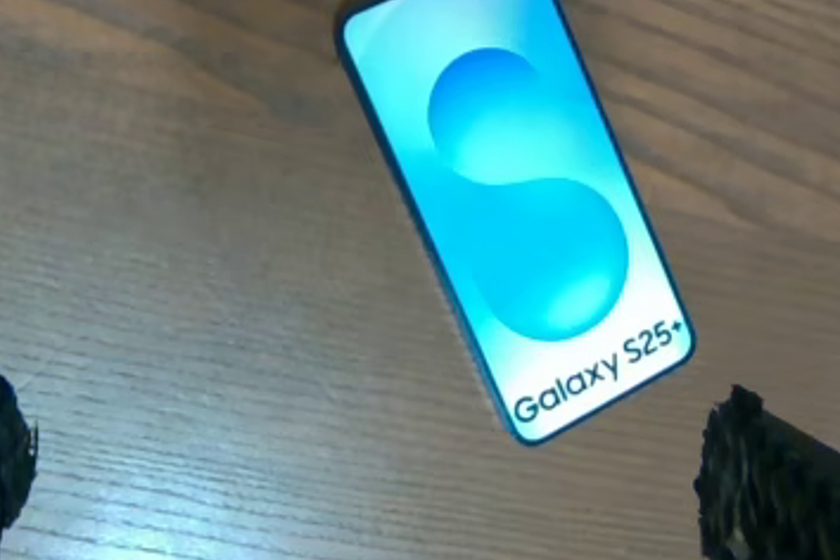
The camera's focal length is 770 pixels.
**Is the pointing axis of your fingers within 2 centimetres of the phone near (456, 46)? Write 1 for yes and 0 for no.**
0

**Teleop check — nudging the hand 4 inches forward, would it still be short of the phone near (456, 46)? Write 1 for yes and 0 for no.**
1

